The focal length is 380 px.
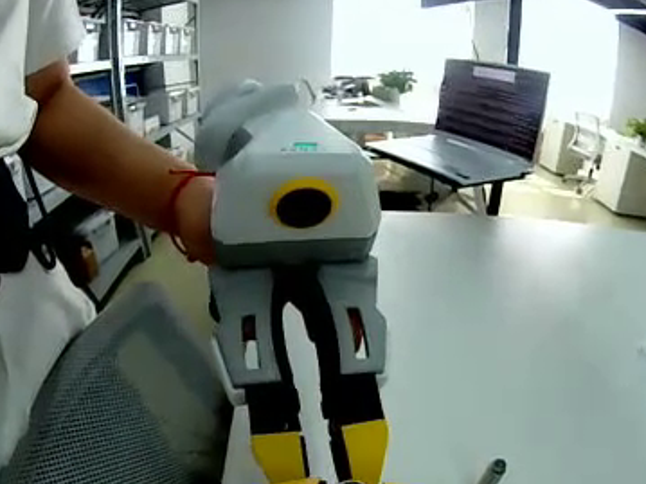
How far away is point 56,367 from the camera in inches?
9.13

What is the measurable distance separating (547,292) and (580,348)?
13.7cm

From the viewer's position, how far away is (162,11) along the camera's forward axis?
265.4 centimetres

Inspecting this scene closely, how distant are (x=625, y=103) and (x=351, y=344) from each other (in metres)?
5.615

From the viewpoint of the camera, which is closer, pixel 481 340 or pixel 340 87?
pixel 481 340

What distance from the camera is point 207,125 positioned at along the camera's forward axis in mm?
160

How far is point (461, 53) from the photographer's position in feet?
12.303

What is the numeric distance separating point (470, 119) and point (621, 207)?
10.508 ft

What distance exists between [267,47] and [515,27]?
11.546ft

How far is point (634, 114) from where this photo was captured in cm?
368.2

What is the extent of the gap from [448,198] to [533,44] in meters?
2.900

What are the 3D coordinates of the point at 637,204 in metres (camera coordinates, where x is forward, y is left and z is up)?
(2.864, -3.106, 0.527)

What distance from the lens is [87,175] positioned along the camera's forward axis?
265 mm

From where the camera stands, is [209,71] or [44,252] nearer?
[44,252]

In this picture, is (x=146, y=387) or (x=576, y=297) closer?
(x=146, y=387)

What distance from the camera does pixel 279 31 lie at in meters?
3.664

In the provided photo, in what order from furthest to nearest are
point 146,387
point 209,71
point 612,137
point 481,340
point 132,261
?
point 209,71, point 612,137, point 132,261, point 481,340, point 146,387

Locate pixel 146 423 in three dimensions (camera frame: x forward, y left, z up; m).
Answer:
(0.284, 0.159, -0.154)

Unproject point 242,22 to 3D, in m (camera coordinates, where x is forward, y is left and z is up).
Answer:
(3.600, 0.882, 2.411)

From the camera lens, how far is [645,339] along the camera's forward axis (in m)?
0.432

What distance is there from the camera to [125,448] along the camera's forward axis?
248 mm

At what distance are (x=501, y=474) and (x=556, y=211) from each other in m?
3.391

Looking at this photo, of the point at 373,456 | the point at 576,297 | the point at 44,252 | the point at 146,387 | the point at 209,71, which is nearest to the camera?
the point at 373,456
